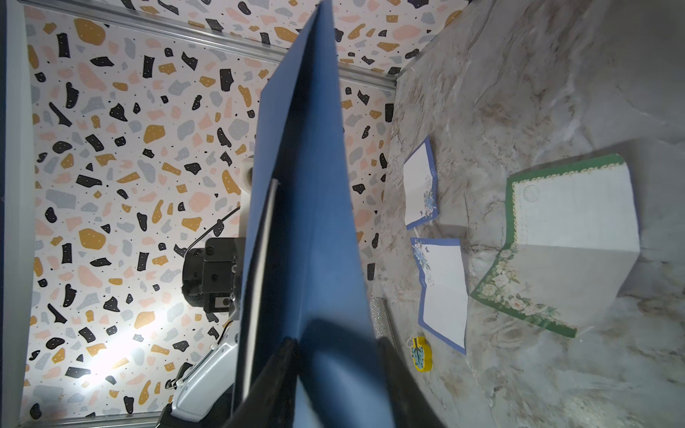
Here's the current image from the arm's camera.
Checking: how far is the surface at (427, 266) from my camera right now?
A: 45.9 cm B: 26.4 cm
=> A: 45.9 cm
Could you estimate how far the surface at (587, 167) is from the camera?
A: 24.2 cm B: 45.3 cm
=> A: 24.2 cm
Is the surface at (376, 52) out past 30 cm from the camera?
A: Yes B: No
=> A: Yes
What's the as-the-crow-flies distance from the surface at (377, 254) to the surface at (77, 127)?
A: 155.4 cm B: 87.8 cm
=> B: 87.8 cm
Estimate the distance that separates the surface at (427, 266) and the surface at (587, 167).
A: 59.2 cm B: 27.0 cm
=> B: 27.0 cm
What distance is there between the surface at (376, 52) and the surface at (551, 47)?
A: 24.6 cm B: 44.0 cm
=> B: 44.0 cm
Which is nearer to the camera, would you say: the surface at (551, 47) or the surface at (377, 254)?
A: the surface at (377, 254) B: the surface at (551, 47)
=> B: the surface at (551, 47)
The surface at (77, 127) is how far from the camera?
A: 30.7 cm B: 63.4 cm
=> B: 63.4 cm
